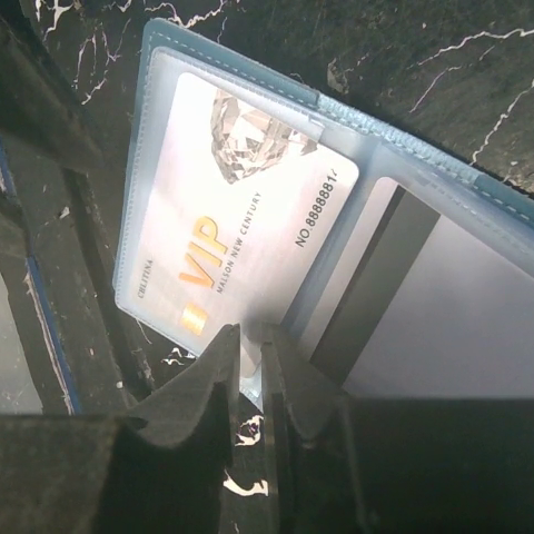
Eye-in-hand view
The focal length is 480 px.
[request] Suppose I mirror this picture across its vertical axis. Would the dark strip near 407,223 then appear on the right or left?
[A] right
[B] left
[reply] [B]
[request] In a mirror-image copy of this picture, where would the dark strip be relative to the credit card near 254,184: right or left?
[A] right
[B] left
[reply] [B]
